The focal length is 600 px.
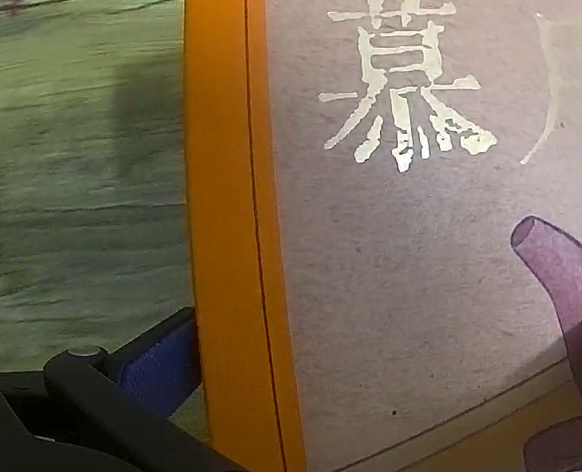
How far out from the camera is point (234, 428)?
125mm

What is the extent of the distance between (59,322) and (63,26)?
164 millimetres

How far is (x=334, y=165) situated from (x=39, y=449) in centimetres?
8.9

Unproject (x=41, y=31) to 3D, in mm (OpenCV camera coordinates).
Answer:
(-145, -109, 305)

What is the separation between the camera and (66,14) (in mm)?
312

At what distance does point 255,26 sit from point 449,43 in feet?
0.16

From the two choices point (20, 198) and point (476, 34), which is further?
point (20, 198)

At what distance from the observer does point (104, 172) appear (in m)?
0.28

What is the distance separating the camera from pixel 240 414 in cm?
12.5

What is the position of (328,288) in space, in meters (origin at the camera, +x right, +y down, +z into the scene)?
(0.008, 0.011, 0.130)

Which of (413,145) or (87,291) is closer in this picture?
(413,145)

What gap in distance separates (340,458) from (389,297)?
3.7cm

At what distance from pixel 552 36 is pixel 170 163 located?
19.1 cm

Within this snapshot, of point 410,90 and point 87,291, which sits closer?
point 410,90

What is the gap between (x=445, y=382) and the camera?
0.13m

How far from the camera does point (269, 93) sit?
13.6 cm

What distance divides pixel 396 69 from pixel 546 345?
0.07 metres

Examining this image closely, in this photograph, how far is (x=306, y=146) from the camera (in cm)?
13.5

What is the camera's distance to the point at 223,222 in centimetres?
13.1

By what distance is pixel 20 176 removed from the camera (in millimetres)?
273

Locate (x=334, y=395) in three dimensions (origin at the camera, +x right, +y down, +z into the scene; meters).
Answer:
(0.009, 0.034, 0.127)
